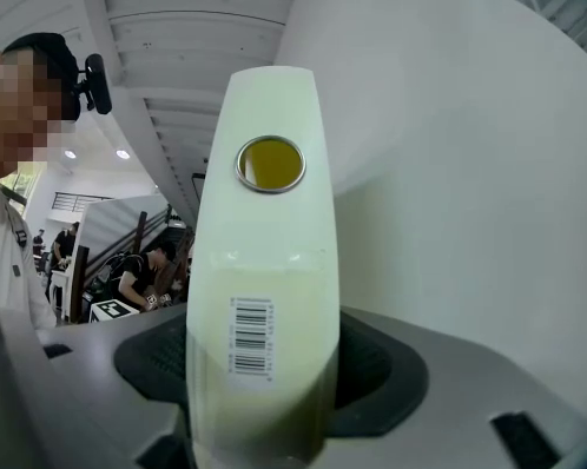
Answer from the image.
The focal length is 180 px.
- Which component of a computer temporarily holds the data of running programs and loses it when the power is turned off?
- Random-access memory (RAM)
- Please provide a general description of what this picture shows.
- A pale, tapered object with a metal-rimmed round opening and a label is seen close up between dark gripper pads, with several people in a bright indoor space behind it.
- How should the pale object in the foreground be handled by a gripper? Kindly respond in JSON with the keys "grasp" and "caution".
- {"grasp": "Hold it by its two opposite sides with even pressure.", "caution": "Avoid squeezing too hard, as its rigidity is not certain."}
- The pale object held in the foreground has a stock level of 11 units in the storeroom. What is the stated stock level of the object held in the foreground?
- The stated stock level is 11 units.
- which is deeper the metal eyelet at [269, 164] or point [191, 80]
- point [191, 80]
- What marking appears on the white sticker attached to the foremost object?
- A black-and-white barcode
